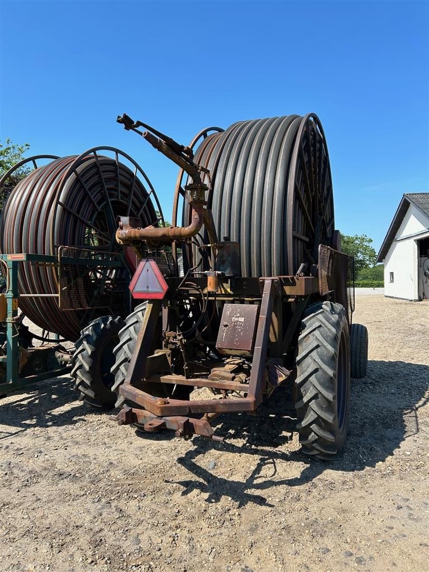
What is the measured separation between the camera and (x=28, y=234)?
22.0 feet

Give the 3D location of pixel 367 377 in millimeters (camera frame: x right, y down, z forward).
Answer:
(2577, 1545, 7051)

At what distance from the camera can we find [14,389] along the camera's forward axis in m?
5.38

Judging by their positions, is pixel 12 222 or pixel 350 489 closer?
pixel 350 489

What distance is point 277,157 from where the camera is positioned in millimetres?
4879

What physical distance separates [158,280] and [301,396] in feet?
5.82

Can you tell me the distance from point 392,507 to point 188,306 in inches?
119

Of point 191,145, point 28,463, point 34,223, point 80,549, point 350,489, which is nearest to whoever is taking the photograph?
point 80,549

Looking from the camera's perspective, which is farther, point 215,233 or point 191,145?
point 191,145

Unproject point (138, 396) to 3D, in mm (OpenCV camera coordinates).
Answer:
(-651, 954, 3607)

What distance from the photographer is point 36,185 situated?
696 cm

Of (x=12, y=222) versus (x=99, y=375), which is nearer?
(x=99, y=375)

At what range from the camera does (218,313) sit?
5.09 metres

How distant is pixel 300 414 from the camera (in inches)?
148

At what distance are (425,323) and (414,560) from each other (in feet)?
43.7

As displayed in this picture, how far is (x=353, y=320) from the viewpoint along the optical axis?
1592 centimetres

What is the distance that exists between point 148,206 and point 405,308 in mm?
16255

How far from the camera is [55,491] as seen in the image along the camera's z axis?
3.52 meters

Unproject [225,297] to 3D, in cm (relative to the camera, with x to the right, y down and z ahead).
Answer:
(12, 12, 456)

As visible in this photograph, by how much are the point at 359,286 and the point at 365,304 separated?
2518 cm

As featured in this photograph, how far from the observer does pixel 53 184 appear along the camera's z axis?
6766 mm

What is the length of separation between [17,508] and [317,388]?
2.61 metres

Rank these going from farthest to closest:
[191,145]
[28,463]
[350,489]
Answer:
[191,145], [28,463], [350,489]
